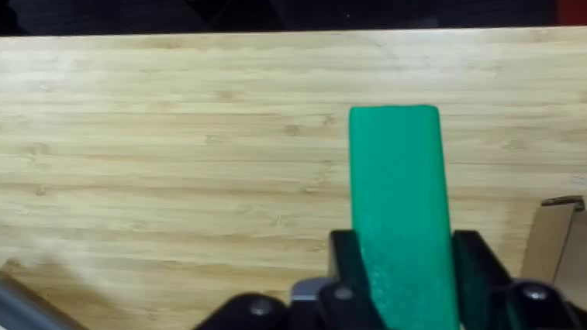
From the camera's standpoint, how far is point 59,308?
366mm

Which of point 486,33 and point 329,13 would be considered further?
point 329,13

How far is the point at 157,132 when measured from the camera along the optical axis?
14.15 inches

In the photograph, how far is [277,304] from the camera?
120mm

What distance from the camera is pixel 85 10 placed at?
128.0cm

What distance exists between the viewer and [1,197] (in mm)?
380

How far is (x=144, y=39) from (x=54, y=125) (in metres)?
0.081

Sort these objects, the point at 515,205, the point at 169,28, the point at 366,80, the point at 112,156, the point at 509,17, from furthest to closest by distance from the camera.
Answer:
the point at 169,28 > the point at 509,17 > the point at 112,156 > the point at 366,80 > the point at 515,205

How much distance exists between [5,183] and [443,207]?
0.316m

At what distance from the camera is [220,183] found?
349 millimetres

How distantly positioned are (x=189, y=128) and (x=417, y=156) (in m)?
0.211

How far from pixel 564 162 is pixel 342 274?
223mm

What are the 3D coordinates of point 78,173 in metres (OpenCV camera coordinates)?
(-0.138, 0.006, 0.368)

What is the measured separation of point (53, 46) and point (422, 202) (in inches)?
11.85

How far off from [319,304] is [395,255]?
0.046 m

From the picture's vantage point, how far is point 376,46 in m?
0.338

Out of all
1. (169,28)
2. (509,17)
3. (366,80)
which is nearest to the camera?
(366,80)

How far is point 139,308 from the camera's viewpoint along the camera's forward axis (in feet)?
1.163

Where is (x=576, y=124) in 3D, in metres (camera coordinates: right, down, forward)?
(0.156, -0.022, 0.312)

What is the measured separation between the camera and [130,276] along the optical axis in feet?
1.172

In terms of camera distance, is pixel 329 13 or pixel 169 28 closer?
pixel 329 13

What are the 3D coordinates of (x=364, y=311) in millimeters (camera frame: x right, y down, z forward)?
(15, 31, 119)
